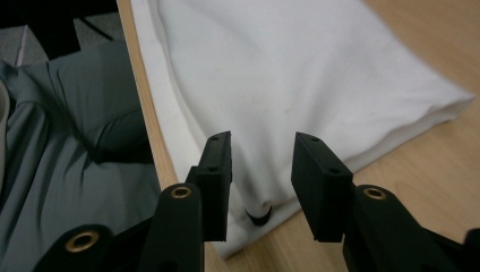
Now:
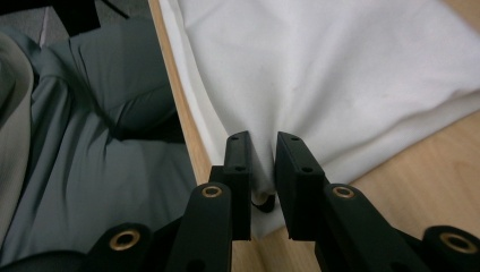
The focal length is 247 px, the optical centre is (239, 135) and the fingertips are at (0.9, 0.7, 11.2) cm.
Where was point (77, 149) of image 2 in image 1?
[54, 174]
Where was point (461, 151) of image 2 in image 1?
[401, 172]
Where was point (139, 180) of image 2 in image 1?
[117, 204]
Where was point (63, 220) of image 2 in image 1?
[38, 249]
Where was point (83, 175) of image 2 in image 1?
[59, 201]
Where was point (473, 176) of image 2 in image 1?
[410, 194]
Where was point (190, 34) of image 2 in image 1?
[174, 64]
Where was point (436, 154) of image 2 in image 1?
[380, 175]
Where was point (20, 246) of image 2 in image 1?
out of view
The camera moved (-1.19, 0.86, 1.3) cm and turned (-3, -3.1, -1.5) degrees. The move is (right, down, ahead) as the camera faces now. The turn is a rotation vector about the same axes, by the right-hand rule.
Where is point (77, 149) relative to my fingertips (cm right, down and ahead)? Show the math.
Match in image 1: (54, 174)
Lens distortion: small
With the camera's turn undone = (54, 174) rotated by (3, 3.1, 1.5) degrees = (74, 155)
Parallax in y = 155 - 149 = 6 px, too small to triangulate
Depth: about 27.2 cm
Right of the camera: about -18.0 cm
Down from the camera: about 1.5 cm
From the fingertips = (right, down, depth) - fingertips = (-18.0, 1.5, 27.2) - (0.9, 0.7, 11.2) = (-18.9, 0.8, 16.0) cm
Between the fingers? no
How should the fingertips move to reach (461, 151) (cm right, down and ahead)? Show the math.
Match in image 1: (401, 172)
Lens distortion: small
With the camera's turn undone = (401, 172) rotated by (3, 3.1, 1.5) degrees = (419, 165)
Parallax in x = 419 - 461 = -42 px
Pixels from centre = 419 - 239 = 180 px
Depth = (focal length * move right - pixels from centre * move ahead) / parallax = (247 * (-1.19) - 180 * 1.3) / (-42) = (-293.93 - 234) / (-42) = -527.93 / (-42) = 12.6 cm
Right of the camera = (x - centre x) * depth / focal length = (461 - 239) * 12.6 / 247 = 11.3 cm
Down from the camera = (y - centre y) * depth / focal length = (151 - 135) * 12.6 / 247 = 0.8 cm
From the fingertips = (right, down, depth) - fingertips = (11.3, 0.8, 12.6) - (0.9, 0.7, 11.2) = (10.4, 0.1, 1.4) cm
Between the fingers? no
